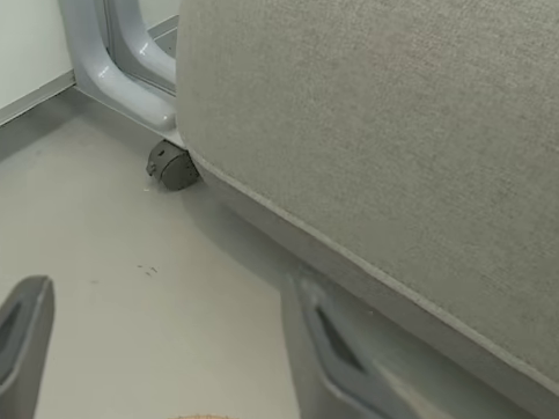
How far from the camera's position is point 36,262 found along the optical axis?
546 mm

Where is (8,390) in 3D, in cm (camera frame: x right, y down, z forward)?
(-3.7, 2.5, 7.2)

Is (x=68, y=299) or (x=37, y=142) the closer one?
(x=68, y=299)

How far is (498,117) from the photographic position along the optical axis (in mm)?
330

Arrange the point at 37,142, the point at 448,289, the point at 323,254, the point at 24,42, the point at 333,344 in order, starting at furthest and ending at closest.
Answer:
the point at 37,142 > the point at 24,42 > the point at 323,254 > the point at 448,289 > the point at 333,344

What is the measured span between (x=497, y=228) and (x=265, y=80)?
176 millimetres

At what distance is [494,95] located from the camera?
1.073 ft

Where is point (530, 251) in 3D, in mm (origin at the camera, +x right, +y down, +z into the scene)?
(137, 25, 351)

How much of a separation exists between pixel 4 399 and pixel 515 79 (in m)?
0.306

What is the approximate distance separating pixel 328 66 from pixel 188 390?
0.280 m

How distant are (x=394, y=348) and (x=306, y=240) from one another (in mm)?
136

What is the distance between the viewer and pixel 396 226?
40.2 centimetres

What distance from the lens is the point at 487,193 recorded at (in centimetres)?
35.0

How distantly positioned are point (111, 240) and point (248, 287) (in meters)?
0.153

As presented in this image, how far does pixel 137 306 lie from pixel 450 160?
0.309 metres

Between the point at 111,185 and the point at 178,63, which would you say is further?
the point at 111,185

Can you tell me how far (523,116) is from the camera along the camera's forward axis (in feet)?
1.059

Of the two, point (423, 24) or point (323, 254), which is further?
point (323, 254)

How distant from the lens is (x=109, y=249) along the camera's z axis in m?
0.570

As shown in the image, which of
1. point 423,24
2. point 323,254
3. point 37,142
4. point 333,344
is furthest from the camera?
point 37,142

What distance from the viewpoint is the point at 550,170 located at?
32.4 cm

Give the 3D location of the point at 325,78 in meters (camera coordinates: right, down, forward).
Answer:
(0.027, -0.082, 0.381)

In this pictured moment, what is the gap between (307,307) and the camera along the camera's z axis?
9.9 centimetres
